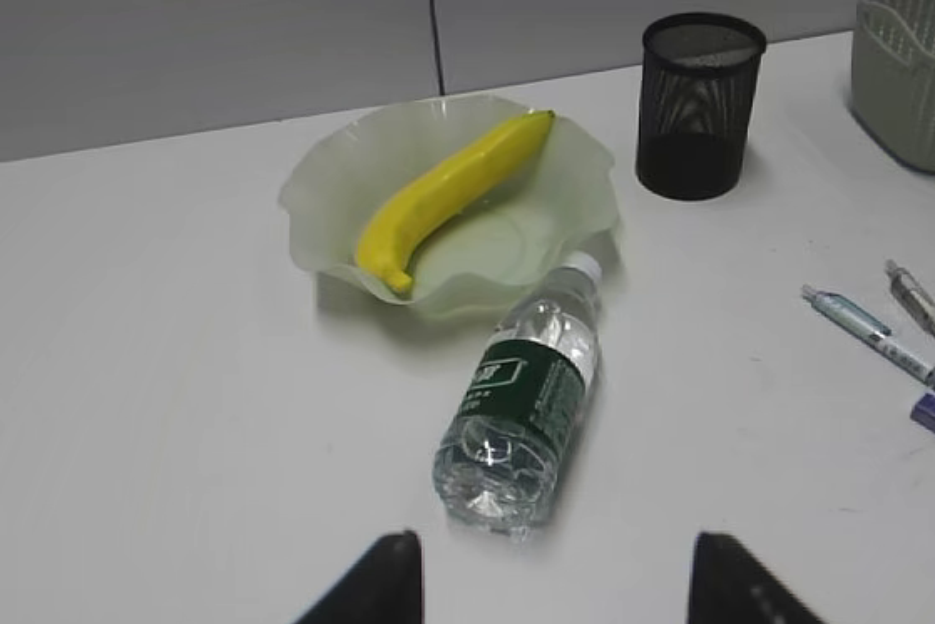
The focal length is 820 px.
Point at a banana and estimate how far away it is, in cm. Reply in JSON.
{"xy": [485, 163], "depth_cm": 55.9}
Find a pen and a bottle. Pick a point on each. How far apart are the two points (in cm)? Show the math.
Pen: pixel (920, 305), depth ≈ 49.9 cm
Bottle: pixel (507, 439), depth ≈ 38.3 cm
Offset in the image plane ≈ 25.5 cm
Depth offset = 49.9 - 38.3 = 11.6 cm
Straight-line distance = sqrt(offset in the image plane^2 + depth offset^2) = sqrt(25.5^2 + 11.6^2) = 28.0 cm
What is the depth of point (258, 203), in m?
0.608
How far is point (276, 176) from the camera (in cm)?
63.0
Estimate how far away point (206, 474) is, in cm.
44.2
